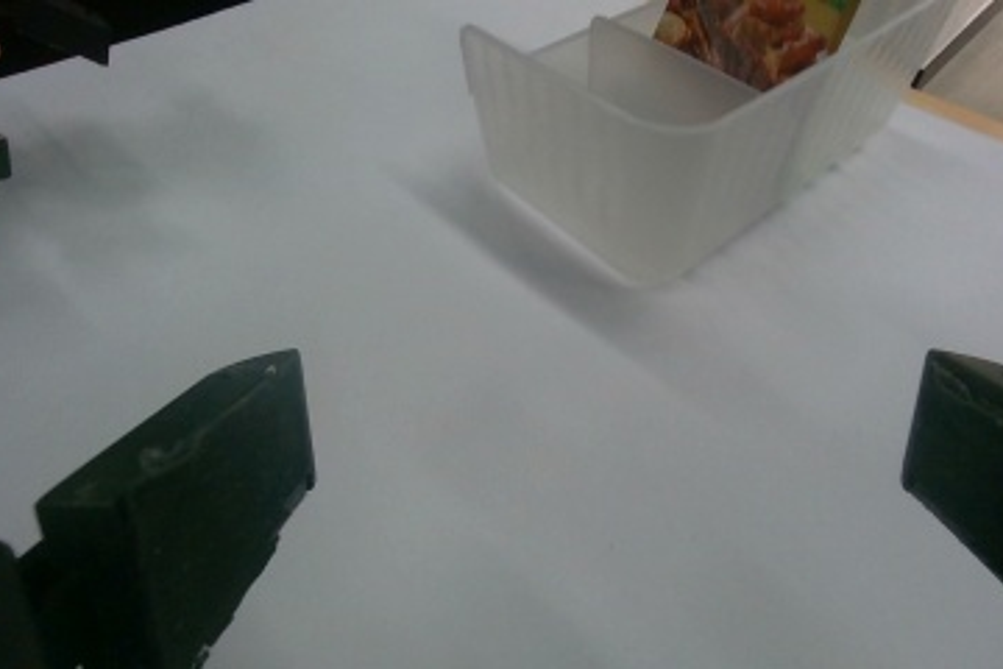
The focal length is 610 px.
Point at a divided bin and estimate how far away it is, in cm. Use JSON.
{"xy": [647, 149], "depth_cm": 21.4}
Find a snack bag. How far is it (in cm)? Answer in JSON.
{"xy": [756, 37], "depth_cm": 28.4}
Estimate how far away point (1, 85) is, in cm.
39.7
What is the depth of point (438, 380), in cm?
25.5
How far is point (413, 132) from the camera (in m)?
0.366
